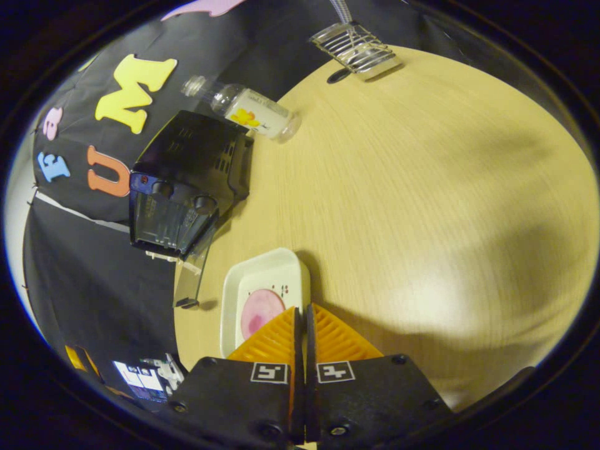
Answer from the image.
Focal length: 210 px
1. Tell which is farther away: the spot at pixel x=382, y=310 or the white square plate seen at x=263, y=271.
The white square plate seen at x=263, y=271
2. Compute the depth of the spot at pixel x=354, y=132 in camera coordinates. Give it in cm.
18.6 centimeters
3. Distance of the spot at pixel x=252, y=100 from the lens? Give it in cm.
21.7 centimeters
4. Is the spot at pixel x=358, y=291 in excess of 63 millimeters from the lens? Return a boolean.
True
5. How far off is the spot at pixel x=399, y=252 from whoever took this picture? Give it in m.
0.121 meters
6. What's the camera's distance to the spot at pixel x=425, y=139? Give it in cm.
12.3 centimeters
